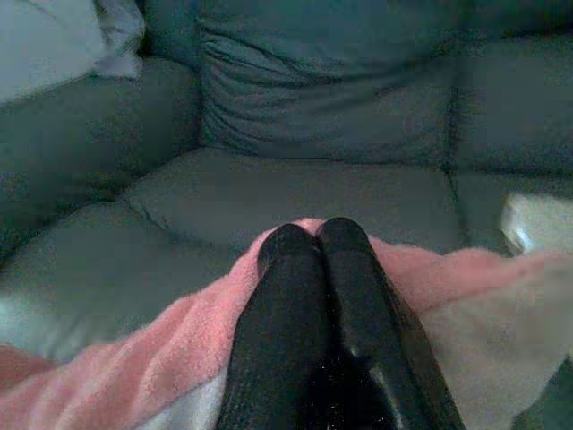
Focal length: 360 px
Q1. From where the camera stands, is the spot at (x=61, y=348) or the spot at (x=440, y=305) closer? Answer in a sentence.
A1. It's the spot at (x=440, y=305).

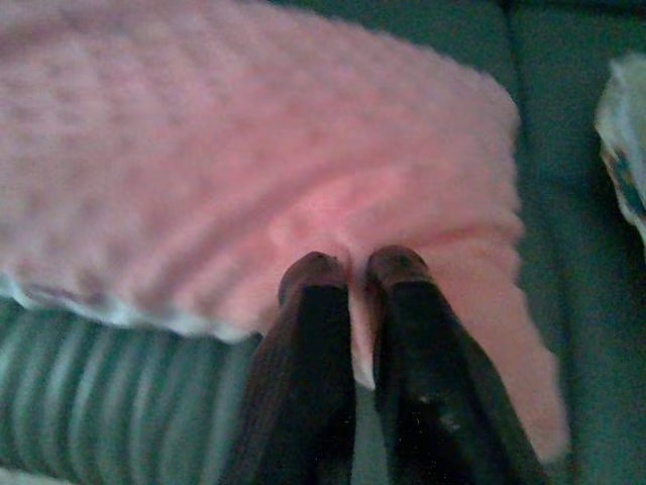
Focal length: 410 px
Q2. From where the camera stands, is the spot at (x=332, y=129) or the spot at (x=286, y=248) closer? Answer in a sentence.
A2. It's the spot at (x=286, y=248).

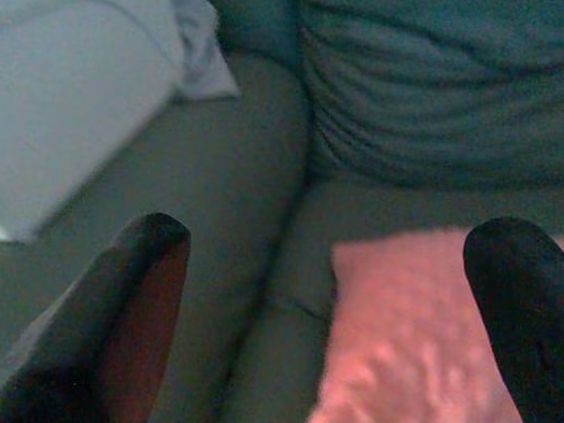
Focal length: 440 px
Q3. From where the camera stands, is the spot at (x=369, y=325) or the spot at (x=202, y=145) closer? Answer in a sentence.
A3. It's the spot at (x=369, y=325).

